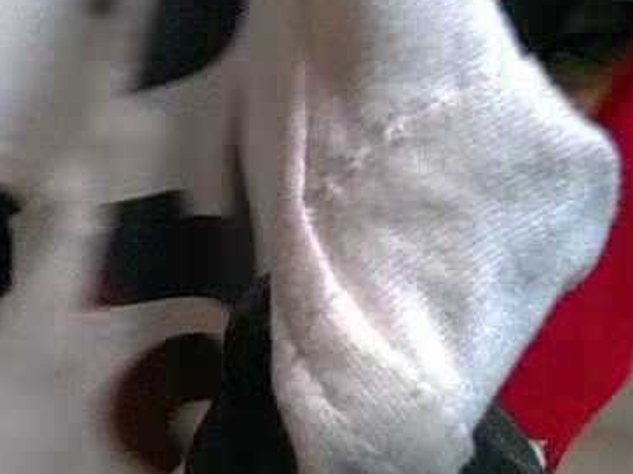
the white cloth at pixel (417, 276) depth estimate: 2.3 inches.
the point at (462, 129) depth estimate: 2.3 inches.
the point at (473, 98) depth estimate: 2.3 inches.
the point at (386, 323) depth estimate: 2.3 inches.
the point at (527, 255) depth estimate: 2.3 inches.
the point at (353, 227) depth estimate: 2.4 inches.
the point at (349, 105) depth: 2.5 inches.
